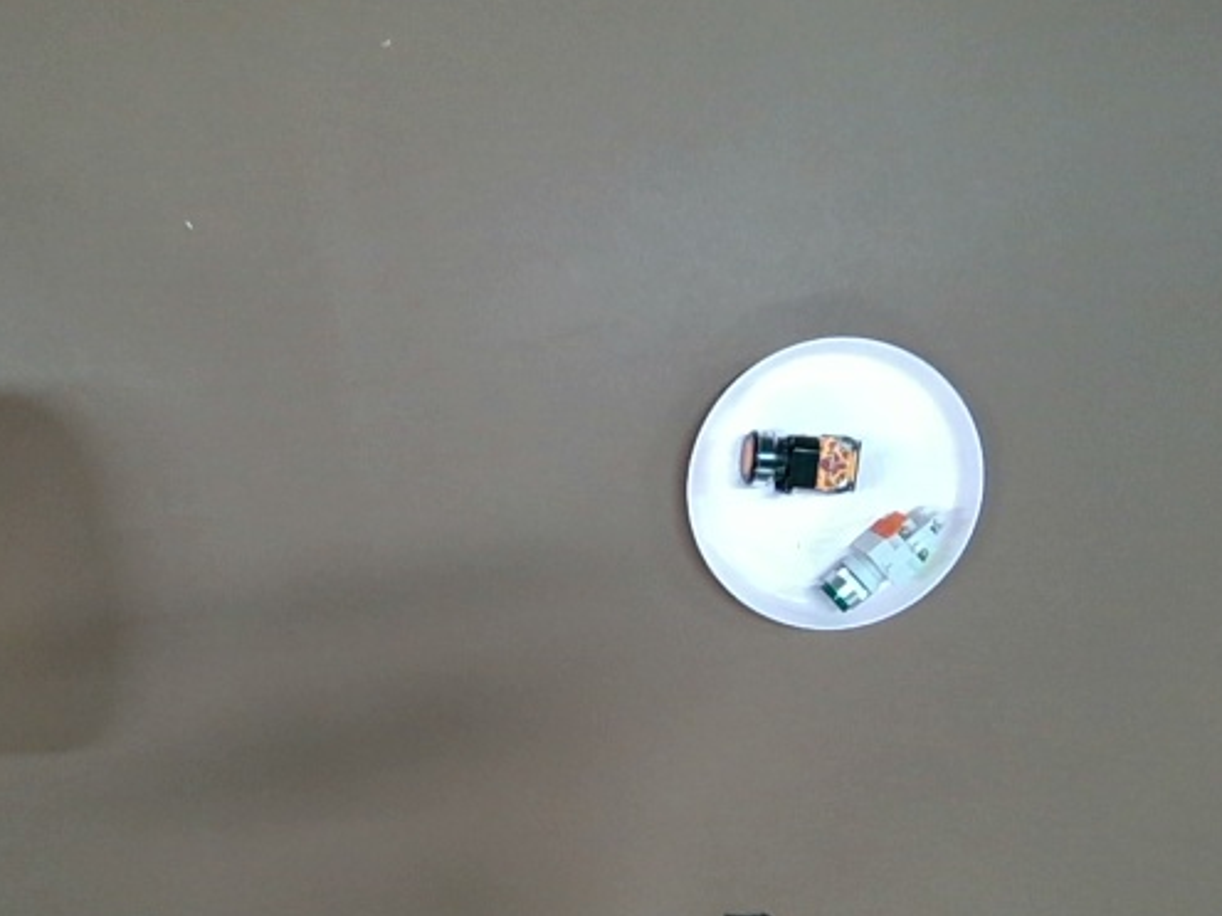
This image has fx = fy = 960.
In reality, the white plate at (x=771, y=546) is 7 inches wide.
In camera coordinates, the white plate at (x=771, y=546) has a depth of 25 inches.
